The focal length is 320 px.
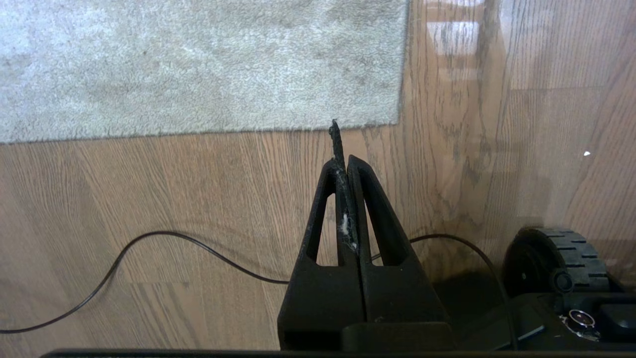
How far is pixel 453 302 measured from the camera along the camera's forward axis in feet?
1.830

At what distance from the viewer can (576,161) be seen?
1.561ft

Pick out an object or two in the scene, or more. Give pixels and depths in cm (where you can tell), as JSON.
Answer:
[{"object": "rug", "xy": [198, 64], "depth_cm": 42.0}, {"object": "base wheel", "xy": [556, 258], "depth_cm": 43.5}, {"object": "cable", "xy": [163, 232]}]

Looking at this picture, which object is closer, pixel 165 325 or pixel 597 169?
pixel 597 169

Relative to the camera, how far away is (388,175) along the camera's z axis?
1.622ft

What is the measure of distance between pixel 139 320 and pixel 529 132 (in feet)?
2.494

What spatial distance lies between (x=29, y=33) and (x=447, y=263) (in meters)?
0.699

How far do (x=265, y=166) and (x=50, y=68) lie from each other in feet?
1.028

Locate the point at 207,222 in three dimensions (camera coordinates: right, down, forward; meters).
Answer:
(-0.184, 0.060, 0.535)

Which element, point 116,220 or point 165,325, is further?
point 165,325

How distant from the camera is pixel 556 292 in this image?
16.42 inches

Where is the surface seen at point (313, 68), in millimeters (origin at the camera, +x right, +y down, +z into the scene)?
(-7, -151, 414)

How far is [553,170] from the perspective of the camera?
484 mm

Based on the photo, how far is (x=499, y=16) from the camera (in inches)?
15.67

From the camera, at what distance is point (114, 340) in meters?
0.656

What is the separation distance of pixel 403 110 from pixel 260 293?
1.334 ft

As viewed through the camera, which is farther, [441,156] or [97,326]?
[97,326]

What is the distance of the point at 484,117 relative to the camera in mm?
452
